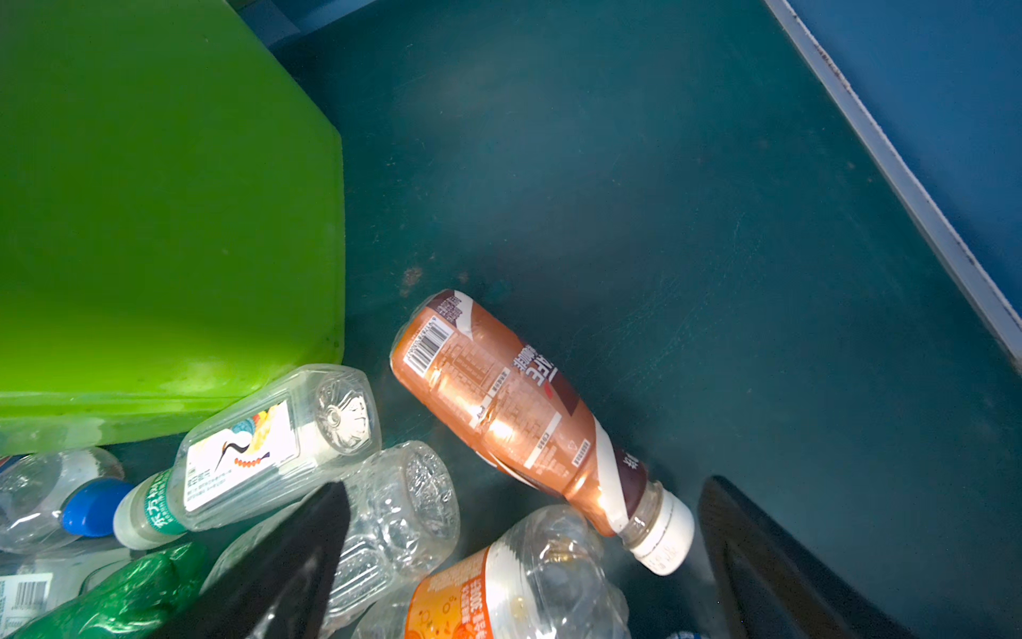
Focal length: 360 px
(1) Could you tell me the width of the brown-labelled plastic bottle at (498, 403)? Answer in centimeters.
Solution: 4.8cm.
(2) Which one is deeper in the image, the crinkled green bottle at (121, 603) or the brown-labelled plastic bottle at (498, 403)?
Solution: The crinkled green bottle.
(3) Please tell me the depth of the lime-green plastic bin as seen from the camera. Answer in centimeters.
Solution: 15.3cm.
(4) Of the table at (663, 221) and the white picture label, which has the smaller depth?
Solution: The white picture label.
